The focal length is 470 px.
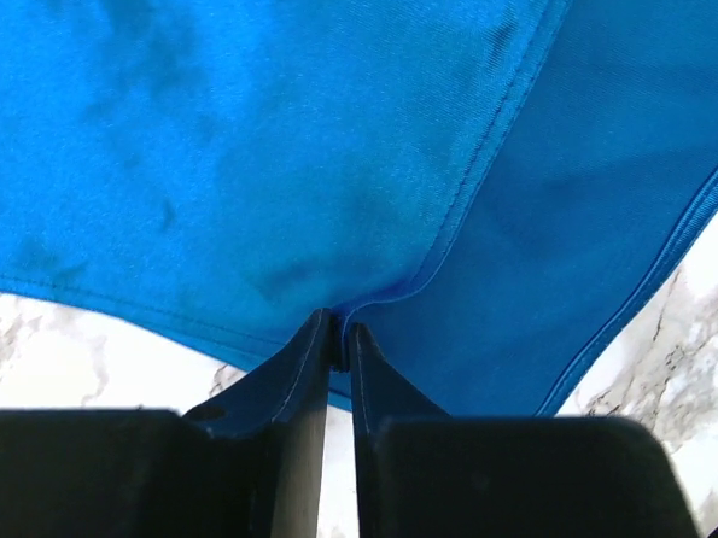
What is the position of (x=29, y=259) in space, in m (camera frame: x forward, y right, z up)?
(0.158, -0.111, 0.003)

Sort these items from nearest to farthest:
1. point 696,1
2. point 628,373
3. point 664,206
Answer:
point 696,1
point 664,206
point 628,373

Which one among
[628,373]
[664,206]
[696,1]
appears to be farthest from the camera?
[628,373]

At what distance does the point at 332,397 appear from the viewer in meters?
0.17

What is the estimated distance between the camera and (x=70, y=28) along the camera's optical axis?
5.21 inches

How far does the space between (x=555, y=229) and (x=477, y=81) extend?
0.05 meters

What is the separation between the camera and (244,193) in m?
0.15

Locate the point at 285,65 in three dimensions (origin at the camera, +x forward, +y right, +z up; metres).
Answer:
(0.132, -0.021, 0.057)

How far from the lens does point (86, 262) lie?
0.16m

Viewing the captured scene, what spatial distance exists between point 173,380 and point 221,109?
101 mm

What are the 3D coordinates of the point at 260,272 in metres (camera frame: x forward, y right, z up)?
(0.156, -0.033, -0.001)

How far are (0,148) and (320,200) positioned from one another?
10.1cm

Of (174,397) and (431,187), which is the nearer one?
(431,187)

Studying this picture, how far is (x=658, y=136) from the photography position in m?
0.13

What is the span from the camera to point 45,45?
134 mm

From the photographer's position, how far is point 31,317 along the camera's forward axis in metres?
0.17

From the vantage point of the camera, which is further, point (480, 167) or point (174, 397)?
point (174, 397)

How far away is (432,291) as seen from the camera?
15.5 cm

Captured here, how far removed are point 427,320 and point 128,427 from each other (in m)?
0.13

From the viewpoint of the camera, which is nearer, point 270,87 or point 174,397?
point 270,87

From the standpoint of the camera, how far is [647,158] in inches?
5.39

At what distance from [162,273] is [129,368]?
0.04 m

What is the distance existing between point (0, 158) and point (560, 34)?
0.17 meters
